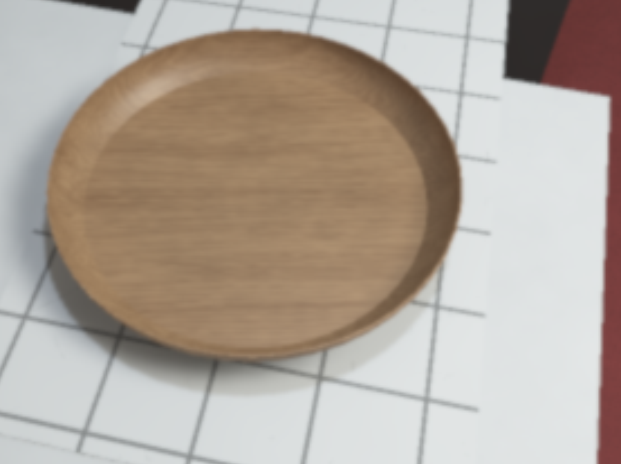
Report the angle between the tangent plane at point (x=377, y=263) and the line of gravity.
90 degrees
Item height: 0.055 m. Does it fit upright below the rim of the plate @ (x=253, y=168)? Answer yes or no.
no
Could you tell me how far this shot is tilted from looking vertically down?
35 degrees
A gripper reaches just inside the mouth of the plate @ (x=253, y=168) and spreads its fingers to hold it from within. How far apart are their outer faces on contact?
0.251 m
